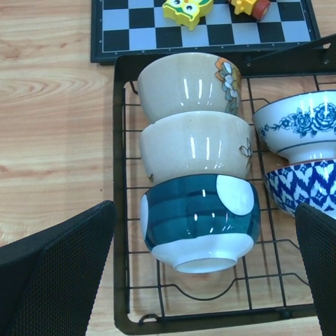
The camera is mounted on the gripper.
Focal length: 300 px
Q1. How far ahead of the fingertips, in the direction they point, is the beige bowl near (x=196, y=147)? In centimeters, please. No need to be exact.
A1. 10 centimeters from the fingertips.

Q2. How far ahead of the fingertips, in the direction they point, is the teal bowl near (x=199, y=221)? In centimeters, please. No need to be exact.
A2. 4 centimeters from the fingertips.

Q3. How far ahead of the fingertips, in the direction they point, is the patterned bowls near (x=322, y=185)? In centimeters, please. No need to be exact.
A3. 8 centimeters from the fingertips.

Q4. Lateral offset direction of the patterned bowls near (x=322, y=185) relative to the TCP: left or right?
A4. Right, I think.

